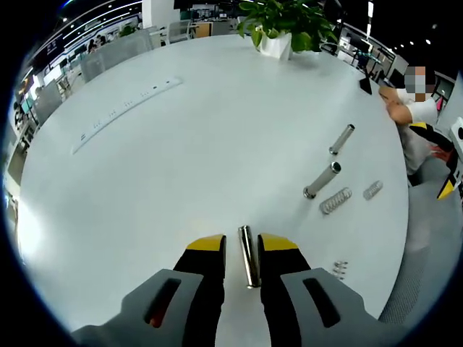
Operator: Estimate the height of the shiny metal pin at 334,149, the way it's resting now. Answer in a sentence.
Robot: The shiny metal pin at 334,149 rises 0.056m from the table.
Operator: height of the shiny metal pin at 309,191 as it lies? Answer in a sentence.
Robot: The shiny metal pin at 309,191 stands 0.058m high.
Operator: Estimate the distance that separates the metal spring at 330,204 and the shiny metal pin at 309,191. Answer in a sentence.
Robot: The distance separating the metal spring at 330,204 and the shiny metal pin at 309,191 is roughly 0.032m.
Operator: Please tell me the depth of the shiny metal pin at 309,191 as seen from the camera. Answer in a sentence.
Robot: Relative to the camera, the shiny metal pin at 309,191 sits at a depth of 0.157m.
